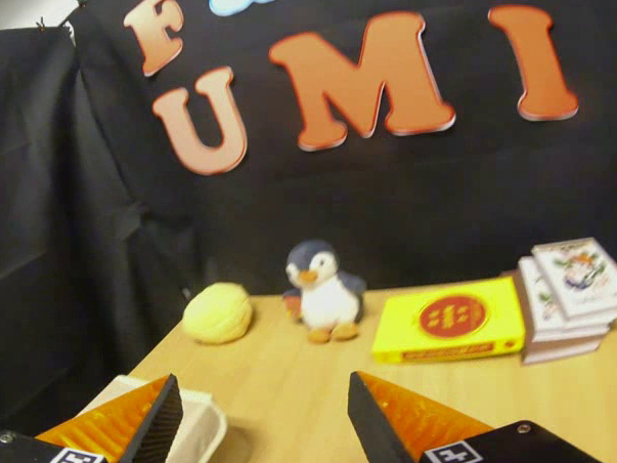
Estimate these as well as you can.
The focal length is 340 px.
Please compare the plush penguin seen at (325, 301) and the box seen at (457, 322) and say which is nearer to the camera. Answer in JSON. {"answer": "box"}
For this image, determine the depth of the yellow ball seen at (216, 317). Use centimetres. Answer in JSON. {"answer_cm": 70.3}
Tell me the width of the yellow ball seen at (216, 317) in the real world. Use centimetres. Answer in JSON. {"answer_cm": 15.4}
